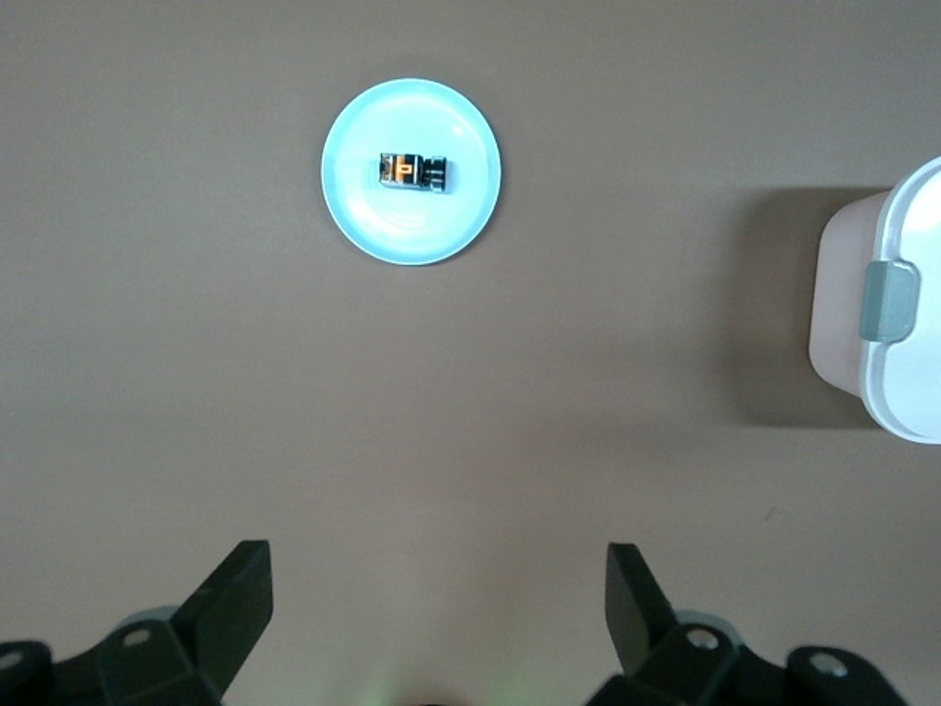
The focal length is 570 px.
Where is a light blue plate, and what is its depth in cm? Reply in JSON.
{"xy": [406, 116], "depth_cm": 58.8}
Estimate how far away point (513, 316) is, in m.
0.62
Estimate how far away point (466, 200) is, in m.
0.60
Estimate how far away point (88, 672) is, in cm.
10.1
